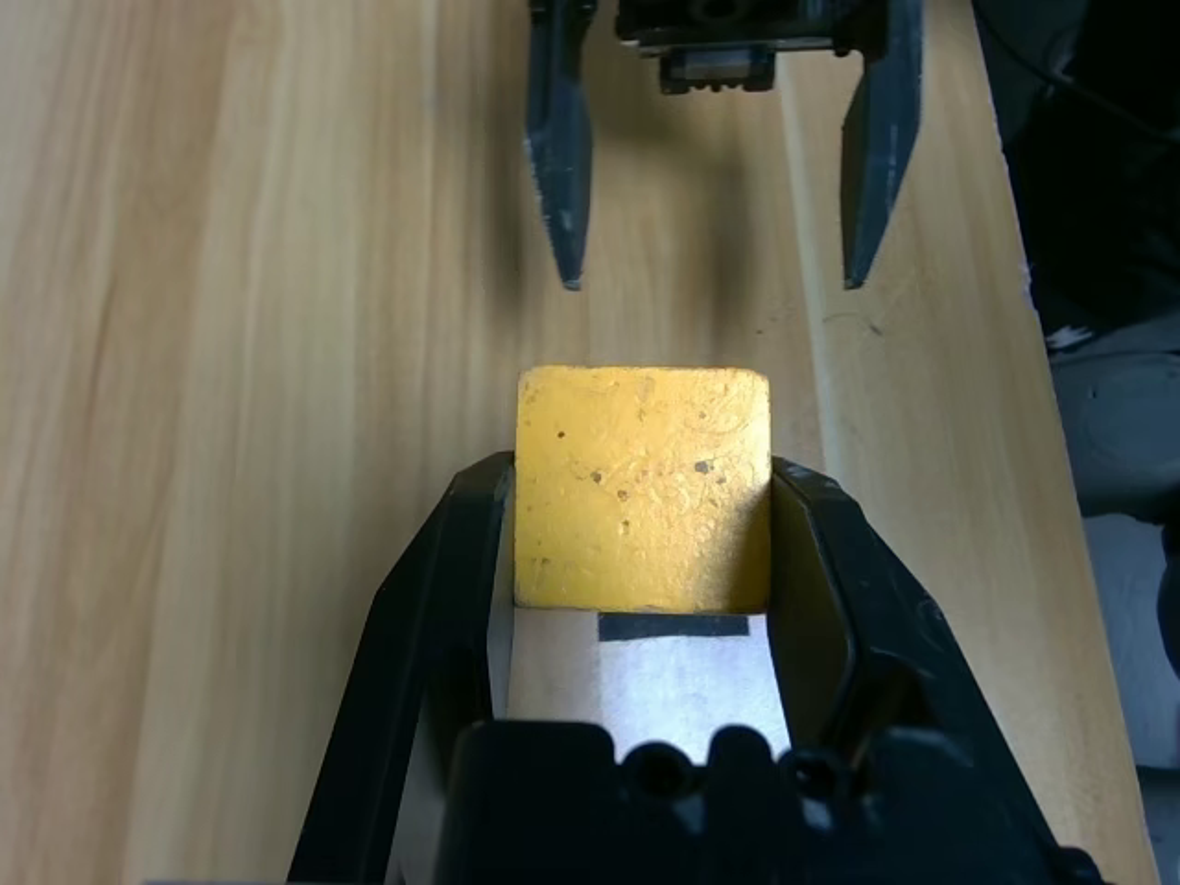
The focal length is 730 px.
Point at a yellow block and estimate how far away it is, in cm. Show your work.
Position in the image: (640, 461)
Edges: (642, 367), (642, 609)
Apparent size = 609 - 367 = 242 px
Physical size ≈ 3.8 cm
Distance from the camera = focal length × physical size / apparent size = 730 × 3.8 / 242 = 11.5 cm
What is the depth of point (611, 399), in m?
0.118
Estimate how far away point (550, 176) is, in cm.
16.9
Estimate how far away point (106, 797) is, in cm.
19.9
